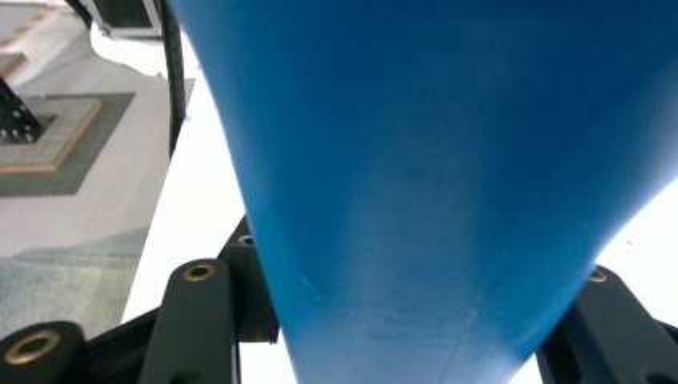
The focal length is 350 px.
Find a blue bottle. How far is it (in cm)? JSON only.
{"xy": [432, 160], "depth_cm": 4.0}
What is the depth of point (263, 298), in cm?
7.9
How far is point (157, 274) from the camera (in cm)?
19.7
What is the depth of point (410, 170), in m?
0.04
